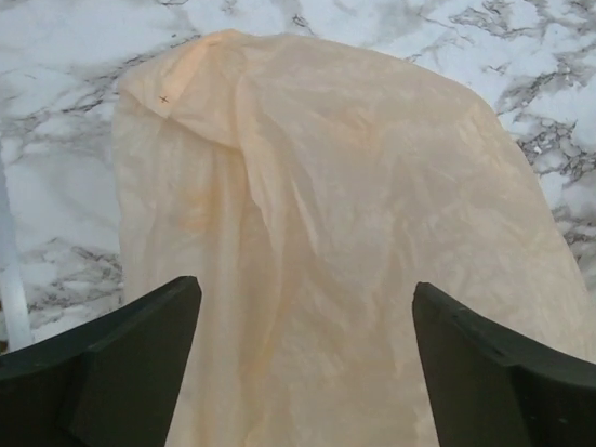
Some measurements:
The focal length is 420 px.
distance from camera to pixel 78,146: 33.8 cm
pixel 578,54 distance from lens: 42.3 cm
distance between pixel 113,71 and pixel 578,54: 44.5 cm
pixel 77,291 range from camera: 32.4 cm
